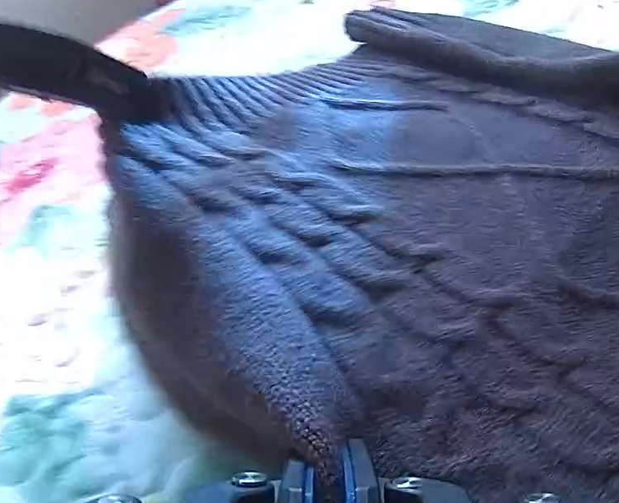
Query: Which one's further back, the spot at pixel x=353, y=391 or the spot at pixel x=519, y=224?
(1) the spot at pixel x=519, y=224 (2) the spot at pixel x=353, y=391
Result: 1
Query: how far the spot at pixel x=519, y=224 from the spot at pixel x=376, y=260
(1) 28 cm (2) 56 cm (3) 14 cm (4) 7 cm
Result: 4
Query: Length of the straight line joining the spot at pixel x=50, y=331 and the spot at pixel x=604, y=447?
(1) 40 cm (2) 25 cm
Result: 2
